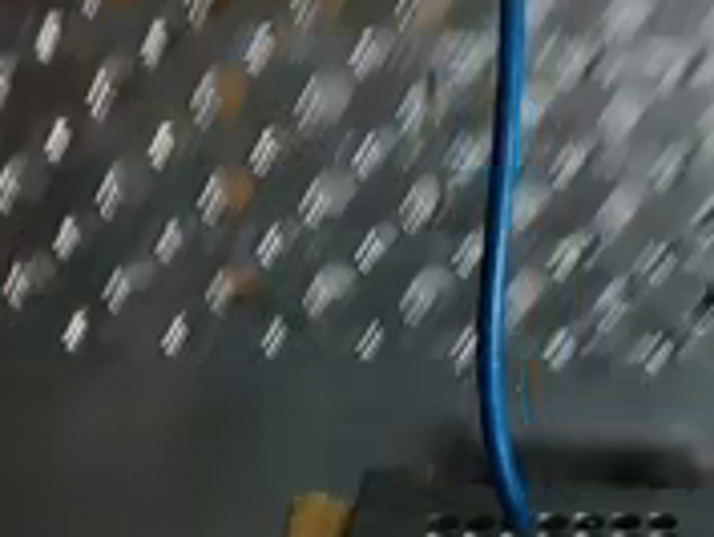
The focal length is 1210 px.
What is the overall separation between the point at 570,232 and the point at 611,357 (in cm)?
2.9

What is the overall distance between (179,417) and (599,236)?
0.320 ft

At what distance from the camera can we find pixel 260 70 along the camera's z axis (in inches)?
9.83

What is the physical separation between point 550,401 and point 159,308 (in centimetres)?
8.4

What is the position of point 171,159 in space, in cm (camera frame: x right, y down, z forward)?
(-3.7, -2.2, 25.5)

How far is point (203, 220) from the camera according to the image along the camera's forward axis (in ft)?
0.843

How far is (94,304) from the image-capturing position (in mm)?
263

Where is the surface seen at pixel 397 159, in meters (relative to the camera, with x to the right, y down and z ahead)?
(0.008, -0.022, 0.250)

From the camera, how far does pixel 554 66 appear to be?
242 millimetres

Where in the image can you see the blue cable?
(498, 207)

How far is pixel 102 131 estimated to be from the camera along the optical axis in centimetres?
25.6

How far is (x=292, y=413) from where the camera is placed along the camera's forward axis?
264 mm

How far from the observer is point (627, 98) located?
0.793ft

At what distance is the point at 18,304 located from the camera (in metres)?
0.265

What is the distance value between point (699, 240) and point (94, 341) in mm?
128
